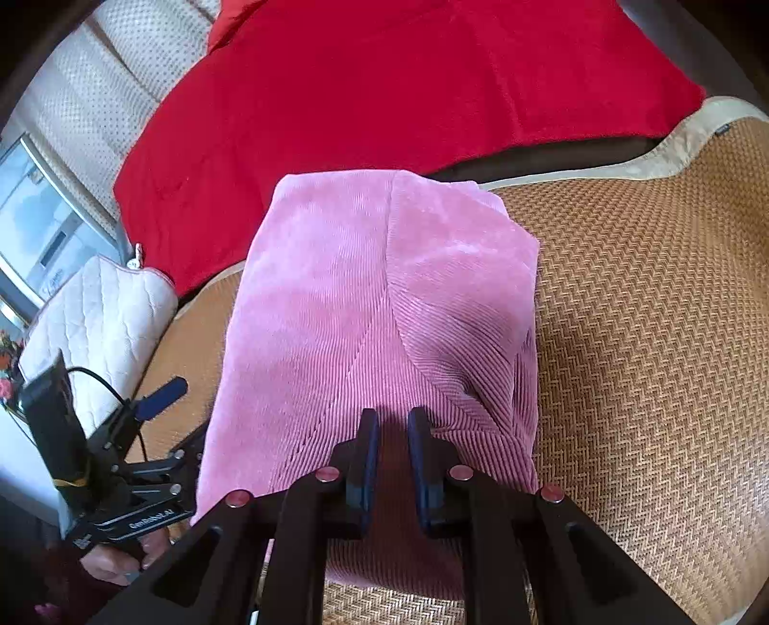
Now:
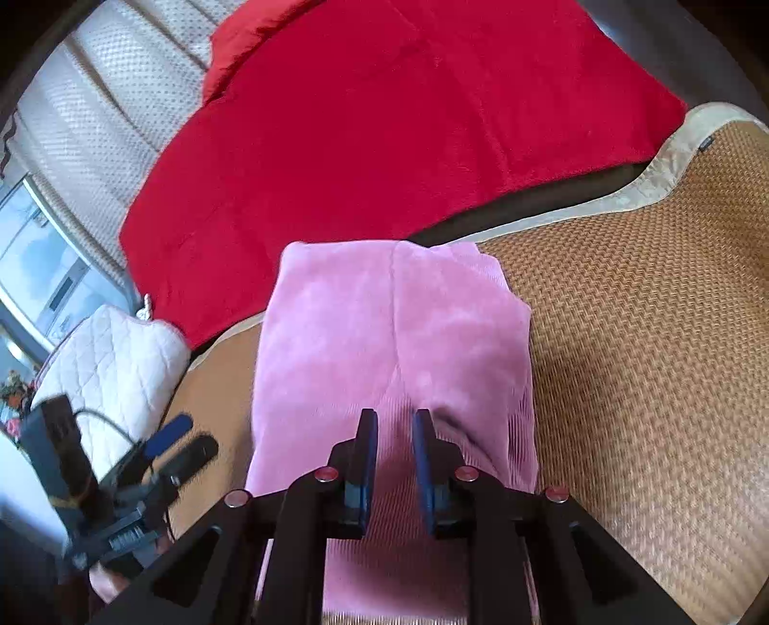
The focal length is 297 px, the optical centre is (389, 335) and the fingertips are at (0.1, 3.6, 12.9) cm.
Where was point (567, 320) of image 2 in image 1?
[573, 268]
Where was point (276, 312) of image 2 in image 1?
[263, 239]
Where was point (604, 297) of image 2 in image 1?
[612, 251]
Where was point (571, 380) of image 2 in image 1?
[576, 328]
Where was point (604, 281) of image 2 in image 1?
[611, 236]
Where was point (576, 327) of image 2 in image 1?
[582, 276]
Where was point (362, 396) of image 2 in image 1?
[349, 321]
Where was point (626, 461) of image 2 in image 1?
[625, 433]
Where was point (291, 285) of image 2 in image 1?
[281, 211]
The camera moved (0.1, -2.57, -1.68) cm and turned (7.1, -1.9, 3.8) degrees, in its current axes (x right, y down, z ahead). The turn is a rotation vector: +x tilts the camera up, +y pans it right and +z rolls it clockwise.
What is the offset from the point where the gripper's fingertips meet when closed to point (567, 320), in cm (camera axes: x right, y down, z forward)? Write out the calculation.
Same point in image 1: (573, 268)
Lens distortion: too large to triangulate
Depth ≈ 21.4 cm
Right of the camera ≈ 14.8 cm
Down from the camera ≈ -1.2 cm
Offset = (right, down, depth) − fingertips = (14.8, -1.2, 21.4) − (0.1, 3.6, 12.9) = (14.7, -4.8, 8.5) cm
Between the fingers? no
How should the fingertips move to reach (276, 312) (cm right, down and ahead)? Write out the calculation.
Same point in image 1: (263, 239)
Lens distortion: too large to triangulate
Depth ≈ 22.5 cm
Right of the camera ≈ -9.0 cm
Down from the camera ≈ -1.8 cm
Offset = (right, down, depth) − fingertips = (-9.0, -1.8, 22.5) − (0.1, 3.6, 12.9) = (-9.1, -5.4, 9.6) cm
Between the fingers? no
